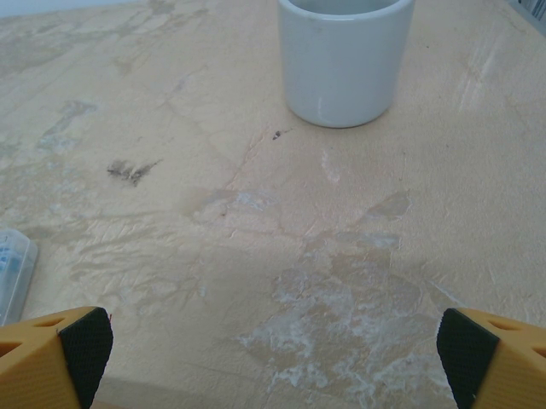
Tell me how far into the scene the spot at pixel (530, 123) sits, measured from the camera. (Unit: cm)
The depth is 21.0 centimetres.
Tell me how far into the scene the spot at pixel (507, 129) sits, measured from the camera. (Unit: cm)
The depth is 20.9 centimetres.
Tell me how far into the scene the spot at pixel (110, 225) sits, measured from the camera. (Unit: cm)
The depth is 19.1 centimetres.
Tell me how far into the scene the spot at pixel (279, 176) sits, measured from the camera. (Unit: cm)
The depth is 20.2 centimetres.
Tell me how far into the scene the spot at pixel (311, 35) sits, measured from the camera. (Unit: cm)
The depth is 17.3 centimetres.
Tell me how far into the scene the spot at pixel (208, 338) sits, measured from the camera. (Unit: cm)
The depth is 14.9 centimetres.
